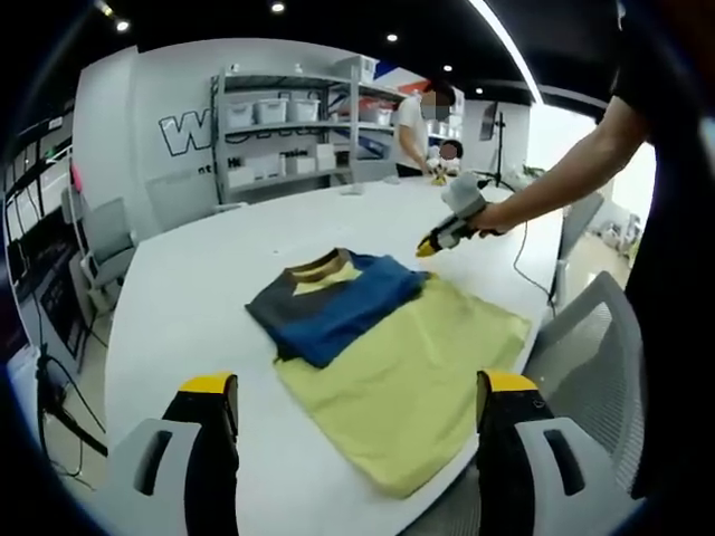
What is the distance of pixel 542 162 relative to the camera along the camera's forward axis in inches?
151.41

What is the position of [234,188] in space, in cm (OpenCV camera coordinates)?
(-115.7, -71.9, 184.1)

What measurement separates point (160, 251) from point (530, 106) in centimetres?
663.2

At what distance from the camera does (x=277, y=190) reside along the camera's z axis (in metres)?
2.582

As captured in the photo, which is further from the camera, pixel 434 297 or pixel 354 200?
pixel 354 200

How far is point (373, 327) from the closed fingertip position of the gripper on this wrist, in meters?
0.236

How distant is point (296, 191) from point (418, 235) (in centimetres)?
246.4

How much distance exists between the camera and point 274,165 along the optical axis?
86.28 inches

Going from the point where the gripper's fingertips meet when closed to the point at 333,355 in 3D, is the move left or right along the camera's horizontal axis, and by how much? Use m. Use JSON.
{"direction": "left", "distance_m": 0.036}

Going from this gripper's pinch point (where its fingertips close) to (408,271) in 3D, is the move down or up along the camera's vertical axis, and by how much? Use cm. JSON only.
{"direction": "up", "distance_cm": 4.2}

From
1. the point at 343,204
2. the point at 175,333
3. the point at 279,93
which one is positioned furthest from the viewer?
the point at 279,93

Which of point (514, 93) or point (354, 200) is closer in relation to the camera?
point (354, 200)

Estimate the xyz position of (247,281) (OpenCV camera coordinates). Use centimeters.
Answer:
(-24.4, 3.0, 46.4)

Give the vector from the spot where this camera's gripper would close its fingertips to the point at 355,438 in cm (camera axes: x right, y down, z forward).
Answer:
(-0.4, 13.0, 8.0)

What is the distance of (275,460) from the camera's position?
0.174 m

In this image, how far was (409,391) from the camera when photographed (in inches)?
10.10

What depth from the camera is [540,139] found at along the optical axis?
144.68 inches

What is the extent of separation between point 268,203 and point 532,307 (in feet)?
3.588

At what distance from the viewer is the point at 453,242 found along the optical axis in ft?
1.429

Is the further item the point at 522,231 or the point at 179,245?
the point at 522,231

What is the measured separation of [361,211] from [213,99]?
2408 millimetres

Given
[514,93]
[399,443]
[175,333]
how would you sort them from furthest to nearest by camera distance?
[514,93], [175,333], [399,443]

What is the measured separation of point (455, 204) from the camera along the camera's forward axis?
39.6cm

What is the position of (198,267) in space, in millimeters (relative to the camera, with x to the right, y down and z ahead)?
(-429, -1, 516)

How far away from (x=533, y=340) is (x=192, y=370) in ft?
1.778

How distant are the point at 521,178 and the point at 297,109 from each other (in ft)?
10.129

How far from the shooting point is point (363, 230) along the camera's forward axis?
0.714 m
